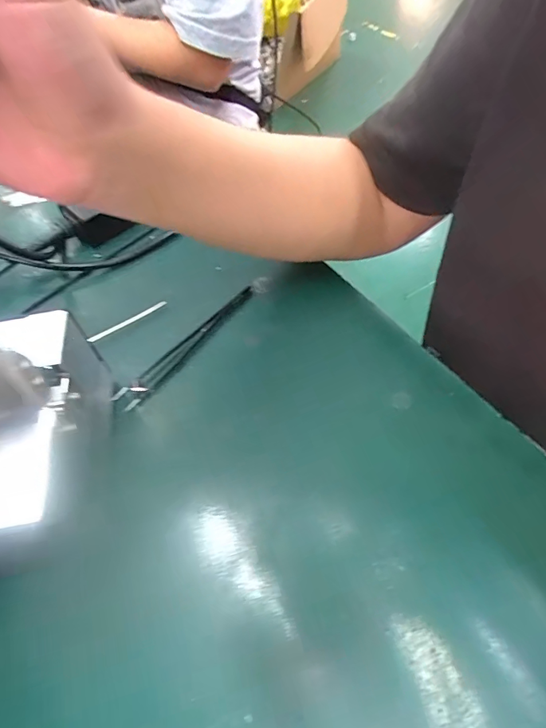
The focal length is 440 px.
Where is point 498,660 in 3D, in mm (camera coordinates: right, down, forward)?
(111, 146, 221)

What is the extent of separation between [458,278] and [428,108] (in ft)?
0.372

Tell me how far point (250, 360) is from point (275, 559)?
13.4cm

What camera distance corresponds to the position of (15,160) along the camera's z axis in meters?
0.170

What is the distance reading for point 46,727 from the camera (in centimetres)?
21.6

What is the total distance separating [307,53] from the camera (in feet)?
5.528

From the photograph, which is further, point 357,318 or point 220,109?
point 220,109

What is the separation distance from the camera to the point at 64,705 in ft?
0.726

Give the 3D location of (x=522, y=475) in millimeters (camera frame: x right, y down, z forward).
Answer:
(147, 66, 263)

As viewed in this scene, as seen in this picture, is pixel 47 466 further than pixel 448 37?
No

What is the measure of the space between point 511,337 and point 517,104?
14.4 cm

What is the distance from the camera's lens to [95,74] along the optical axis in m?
0.151

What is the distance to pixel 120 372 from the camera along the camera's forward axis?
1.056 ft

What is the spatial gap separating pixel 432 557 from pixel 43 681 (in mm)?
219

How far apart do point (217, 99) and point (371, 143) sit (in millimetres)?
502

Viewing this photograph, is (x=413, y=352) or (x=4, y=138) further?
(x=413, y=352)

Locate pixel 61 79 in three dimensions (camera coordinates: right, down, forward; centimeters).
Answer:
(-7.2, -9.6, 14.5)

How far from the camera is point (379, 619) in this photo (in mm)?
246

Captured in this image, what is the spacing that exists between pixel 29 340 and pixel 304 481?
0.190 metres

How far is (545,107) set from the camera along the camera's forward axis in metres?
0.225

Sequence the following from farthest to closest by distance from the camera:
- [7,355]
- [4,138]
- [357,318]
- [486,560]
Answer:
[357,318], [486,560], [7,355], [4,138]

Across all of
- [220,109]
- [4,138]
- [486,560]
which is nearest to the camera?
[4,138]

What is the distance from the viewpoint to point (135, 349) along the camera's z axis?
0.332 metres
